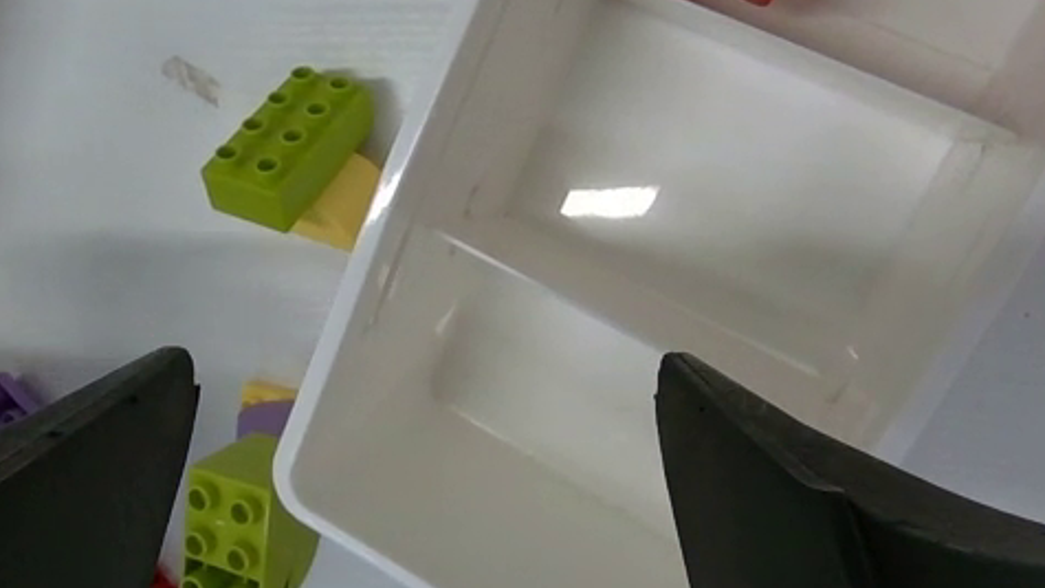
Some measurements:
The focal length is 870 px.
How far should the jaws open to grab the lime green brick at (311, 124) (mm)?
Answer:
36 mm
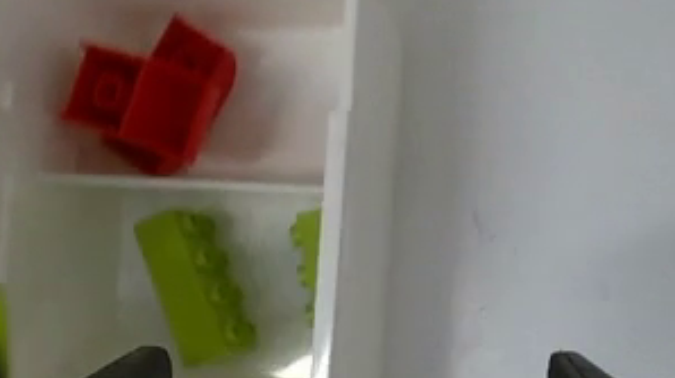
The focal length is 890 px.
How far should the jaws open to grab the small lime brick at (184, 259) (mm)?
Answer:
31 mm
